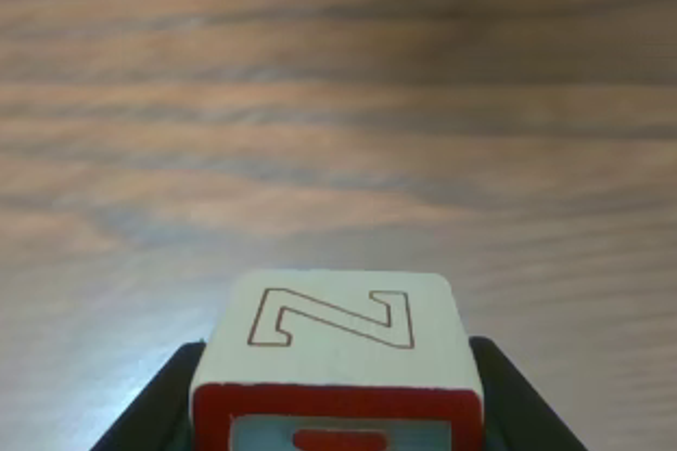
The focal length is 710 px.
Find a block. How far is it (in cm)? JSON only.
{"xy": [337, 400], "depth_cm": 7.2}
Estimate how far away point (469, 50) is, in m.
0.194
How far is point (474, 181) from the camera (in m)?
0.192
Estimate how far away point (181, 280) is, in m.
0.198
